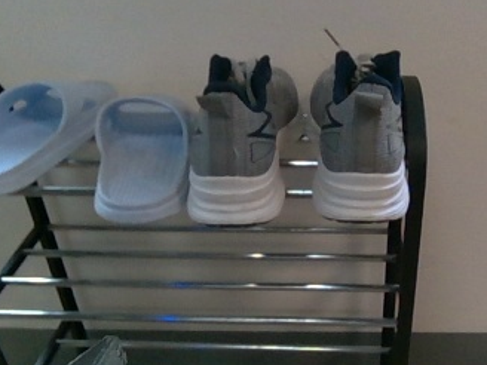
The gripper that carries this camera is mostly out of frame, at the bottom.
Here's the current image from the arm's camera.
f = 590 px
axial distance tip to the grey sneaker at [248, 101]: 395 millimeters
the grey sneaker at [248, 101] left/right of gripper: left
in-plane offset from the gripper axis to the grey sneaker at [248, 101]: left: 70 millimeters, down: 84 millimeters
